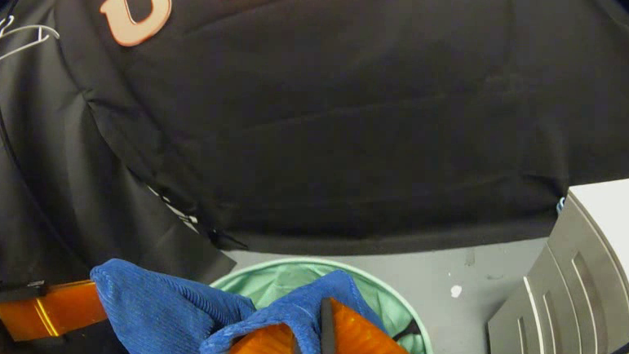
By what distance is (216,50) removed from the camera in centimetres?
64.8

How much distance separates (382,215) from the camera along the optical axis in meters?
1.023

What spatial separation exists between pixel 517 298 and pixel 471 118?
62.6cm

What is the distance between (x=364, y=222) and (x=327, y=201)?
0.198 m

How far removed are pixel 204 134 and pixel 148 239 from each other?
571 mm

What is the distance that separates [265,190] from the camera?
0.961 metres

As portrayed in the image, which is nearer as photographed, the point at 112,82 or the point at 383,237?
the point at 112,82

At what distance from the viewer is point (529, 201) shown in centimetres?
92.0

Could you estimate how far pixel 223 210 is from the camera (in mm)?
1033

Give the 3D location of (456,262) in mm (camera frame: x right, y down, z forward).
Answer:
(634, 415, 974)

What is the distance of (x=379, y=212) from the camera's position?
1010 millimetres

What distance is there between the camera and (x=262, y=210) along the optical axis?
1020 millimetres

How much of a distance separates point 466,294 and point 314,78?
3.388 feet

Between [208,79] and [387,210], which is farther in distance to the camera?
[387,210]

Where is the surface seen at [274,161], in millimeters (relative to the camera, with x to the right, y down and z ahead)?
(-136, -59, 882)

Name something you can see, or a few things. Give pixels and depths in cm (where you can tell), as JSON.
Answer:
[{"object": "pale floor", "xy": [487, 271], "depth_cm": 86.2}, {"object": "grey ribbed cabinet", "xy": [561, 320]}, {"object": "round pale green laundry hamper", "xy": [414, 324], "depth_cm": 29.8}, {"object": "white hanger", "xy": [19, 46]}]

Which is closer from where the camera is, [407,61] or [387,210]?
[407,61]

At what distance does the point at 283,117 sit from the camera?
2.556 feet
